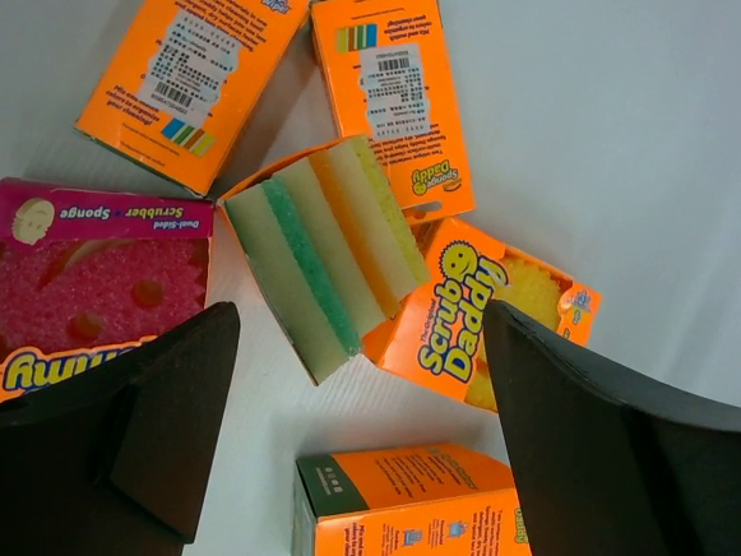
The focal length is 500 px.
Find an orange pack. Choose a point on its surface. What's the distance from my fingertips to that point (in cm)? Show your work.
Where the fingertips would meet: pixel (359, 314), depth ≈ 14.9 cm
Orange pack: pixel (217, 21), depth ≈ 24.9 cm
Ahead = object depth − fingertip depth = 24.9 − 14.9 = 10.0 cm
Right of the fingertips ≈ -7.1 cm
Down from the fingertips ≈ -13.5 cm
Straight-line distance = √(ahead² + right² + down²) = √(10.0² + (-7.1)² + (-13.5)²) = 18.2 cm
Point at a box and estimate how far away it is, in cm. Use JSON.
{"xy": [432, 499], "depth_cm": 28.3}
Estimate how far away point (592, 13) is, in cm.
37.0
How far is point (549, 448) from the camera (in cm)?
9.8
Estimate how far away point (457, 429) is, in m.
0.359
